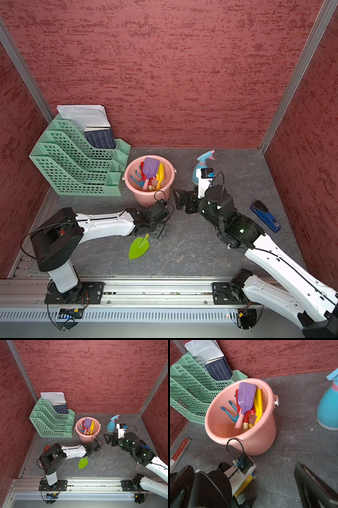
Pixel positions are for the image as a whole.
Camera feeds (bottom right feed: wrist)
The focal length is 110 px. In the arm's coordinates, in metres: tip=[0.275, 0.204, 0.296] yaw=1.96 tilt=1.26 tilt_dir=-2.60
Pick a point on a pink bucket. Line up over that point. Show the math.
Pink bucket: pixel (257, 442)
Going straight down, the gripper lands at: (289, 503)
Gap right in the image ≈ -0.039 m
Gap up in the image ≈ 0.120 m
Image right, in the arm's axes = (cos(yaw), sin(yaw)) = (cos(1.96), sin(1.96)) = (-0.379, 0.925)
Image up, in the arm's axes = (-sin(yaw), cos(yaw)) = (-0.925, -0.379)
Move = gap right × image right + gap up × image up = -0.039 × (-0.379, 0.925) + 0.120 × (-0.925, -0.379) = (-0.096, -0.082) m
New position = tip + move = (0.275, 0.204) + (-0.096, -0.082) = (0.179, 0.122) m
Length of the move = √((-0.096)² + (-0.082)²) = 0.126 m
Lined up to begin with (within 0.02 m)? 0.126 ≥ 0.02, so no
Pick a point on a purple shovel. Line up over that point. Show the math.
Purple shovel: pixel (247, 396)
Going straight down, the gripper lands at: (289, 503)
Gap right in the image ≈ -0.050 m
Gap up in the image ≈ 0.259 m
Image right, in the arm's axes = (cos(yaw), sin(yaw)) = (cos(1.96), sin(1.96)) = (-0.379, 0.925)
Image up, in the arm's axes = (-sin(yaw), cos(yaw)) = (-0.925, -0.379)
Move = gap right × image right + gap up × image up = -0.050 × (-0.379, 0.925) + 0.259 × (-0.925, -0.379) = (-0.221, -0.144) m
New position = tip + move = (0.275, 0.204) + (-0.221, -0.144) = (0.054, 0.060) m
Length of the move = √((-0.221)² + (-0.144)²) = 0.264 m
Lined up to begin with (within 0.02 m)? 0.264 ≥ 0.02, so no
